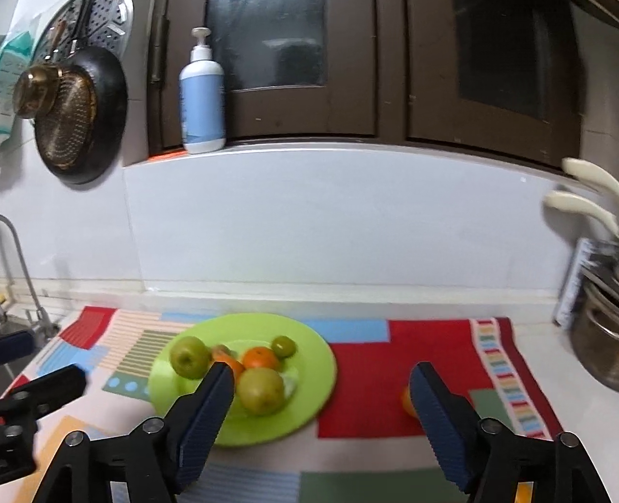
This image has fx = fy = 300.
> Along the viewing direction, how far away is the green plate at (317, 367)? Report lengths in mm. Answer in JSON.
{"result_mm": 318}
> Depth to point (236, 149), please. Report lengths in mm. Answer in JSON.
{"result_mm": 369}
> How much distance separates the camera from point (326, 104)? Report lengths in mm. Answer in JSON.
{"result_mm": 393}
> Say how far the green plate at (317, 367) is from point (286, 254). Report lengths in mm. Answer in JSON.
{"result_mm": 159}
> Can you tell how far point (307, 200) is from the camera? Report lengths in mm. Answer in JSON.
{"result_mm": 376}
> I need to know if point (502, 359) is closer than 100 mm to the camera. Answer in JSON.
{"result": false}
